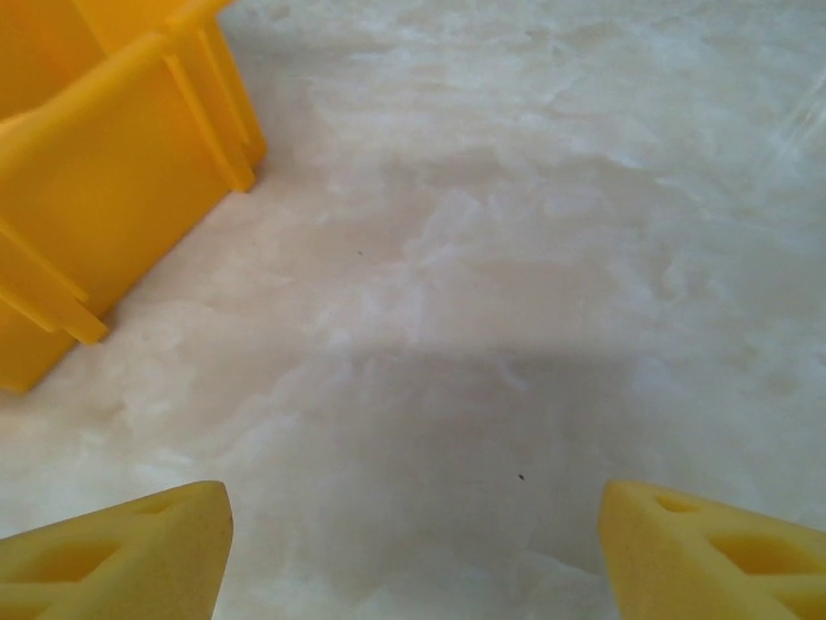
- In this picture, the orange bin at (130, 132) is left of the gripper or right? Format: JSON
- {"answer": "left"}
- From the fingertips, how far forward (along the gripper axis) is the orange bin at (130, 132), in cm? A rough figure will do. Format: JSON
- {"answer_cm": 11}
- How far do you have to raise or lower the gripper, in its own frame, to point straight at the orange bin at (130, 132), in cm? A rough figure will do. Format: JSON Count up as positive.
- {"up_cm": 5}
